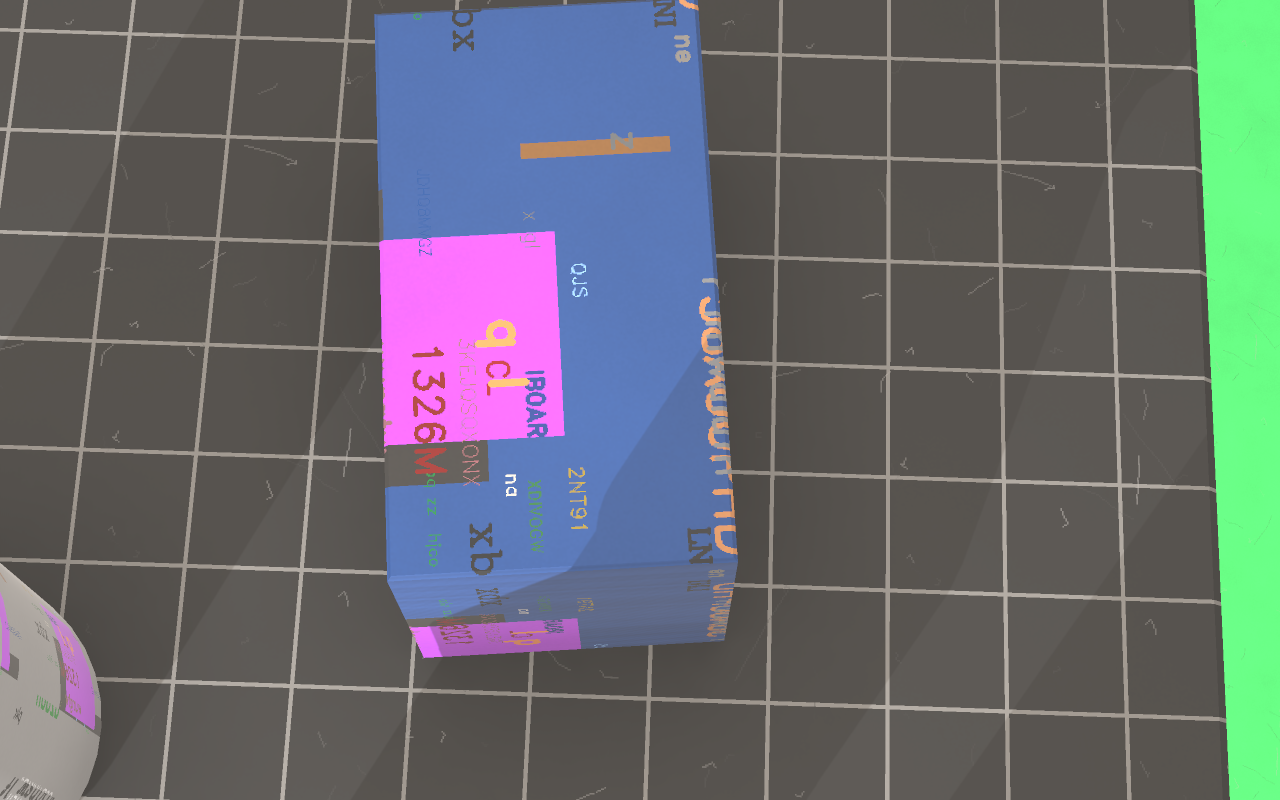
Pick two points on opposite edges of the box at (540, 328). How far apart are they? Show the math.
Actual size ≈ 6.3 cm
Edges: (382, 336), (720, 319)
Apparent size = √((720 - 382)² + (336 - 319)²) = 338 px
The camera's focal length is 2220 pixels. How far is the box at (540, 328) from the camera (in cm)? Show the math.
Distance from the camera = focal length · actual size / apparent size = 2220 · 6.3 / 338 = 41.4 cm
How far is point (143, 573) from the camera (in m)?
0.475
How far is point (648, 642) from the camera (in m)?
0.467
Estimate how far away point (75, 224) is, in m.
0.499
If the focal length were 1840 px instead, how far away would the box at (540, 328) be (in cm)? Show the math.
Distance from the camera = focal length · actual size / apparent size = 1840 · 6.3 / 338 = 34.3 cm
